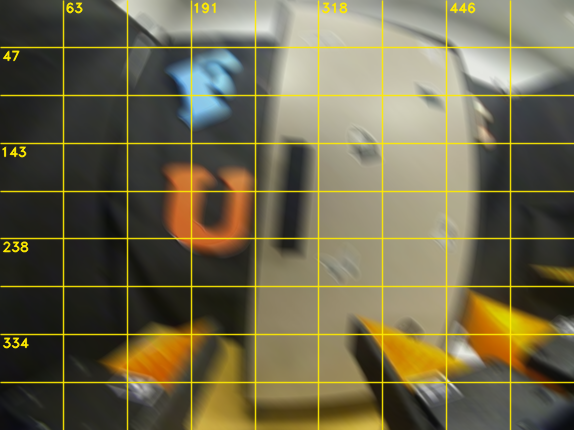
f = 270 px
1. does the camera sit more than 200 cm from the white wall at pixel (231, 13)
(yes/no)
no
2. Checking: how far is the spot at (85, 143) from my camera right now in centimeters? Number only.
64.5
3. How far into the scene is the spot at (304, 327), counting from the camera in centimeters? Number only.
35.1
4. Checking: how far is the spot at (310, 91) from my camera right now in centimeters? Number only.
36.0
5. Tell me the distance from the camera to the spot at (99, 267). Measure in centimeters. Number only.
72.4
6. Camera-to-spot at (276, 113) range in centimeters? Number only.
35.7
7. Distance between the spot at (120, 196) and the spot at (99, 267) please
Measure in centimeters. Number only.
29.0
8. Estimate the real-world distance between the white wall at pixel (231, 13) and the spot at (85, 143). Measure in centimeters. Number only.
93.9
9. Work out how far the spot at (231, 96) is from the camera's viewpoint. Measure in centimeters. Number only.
84.9
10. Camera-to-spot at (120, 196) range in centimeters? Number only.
76.8
